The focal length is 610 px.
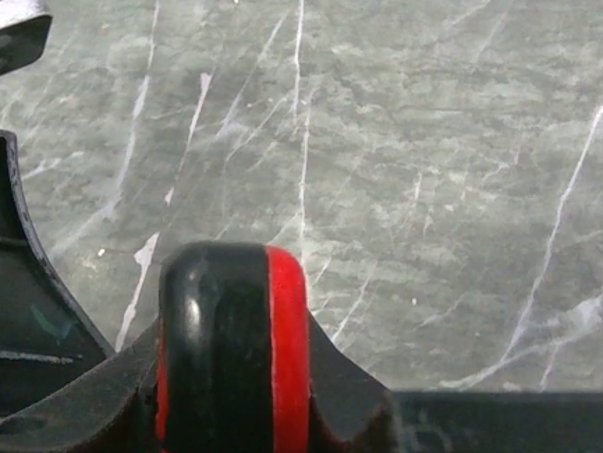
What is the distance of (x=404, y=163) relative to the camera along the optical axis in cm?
35.0

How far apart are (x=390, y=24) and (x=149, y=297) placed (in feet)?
0.748

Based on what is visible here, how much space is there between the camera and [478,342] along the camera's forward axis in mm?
306

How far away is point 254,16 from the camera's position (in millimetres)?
403

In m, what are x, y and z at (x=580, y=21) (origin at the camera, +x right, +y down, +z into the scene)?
(0.171, -0.126, 0.383)

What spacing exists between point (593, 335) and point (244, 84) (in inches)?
9.53

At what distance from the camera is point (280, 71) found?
383mm

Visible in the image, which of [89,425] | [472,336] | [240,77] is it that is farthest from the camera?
[240,77]

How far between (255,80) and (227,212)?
0.093m

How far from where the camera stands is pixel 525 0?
39.2 cm

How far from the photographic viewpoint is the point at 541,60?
0.373m

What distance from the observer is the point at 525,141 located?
351 mm

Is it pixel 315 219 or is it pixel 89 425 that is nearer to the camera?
pixel 89 425

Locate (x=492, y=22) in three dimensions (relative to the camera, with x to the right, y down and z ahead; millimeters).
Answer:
(119, -127, 387)

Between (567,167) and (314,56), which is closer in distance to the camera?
(567,167)

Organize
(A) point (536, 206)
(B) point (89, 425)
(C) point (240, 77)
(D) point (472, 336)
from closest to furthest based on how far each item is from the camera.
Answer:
1. (B) point (89, 425)
2. (D) point (472, 336)
3. (A) point (536, 206)
4. (C) point (240, 77)

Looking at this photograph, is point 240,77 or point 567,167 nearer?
point 567,167

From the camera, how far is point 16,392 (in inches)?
7.86

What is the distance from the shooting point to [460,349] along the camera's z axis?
305mm

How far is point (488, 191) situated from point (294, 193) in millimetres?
107

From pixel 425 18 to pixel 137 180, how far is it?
20.9cm

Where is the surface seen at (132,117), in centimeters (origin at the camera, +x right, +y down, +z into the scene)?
(-10.6, -6.8, 37.6)

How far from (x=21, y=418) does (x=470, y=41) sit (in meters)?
0.364
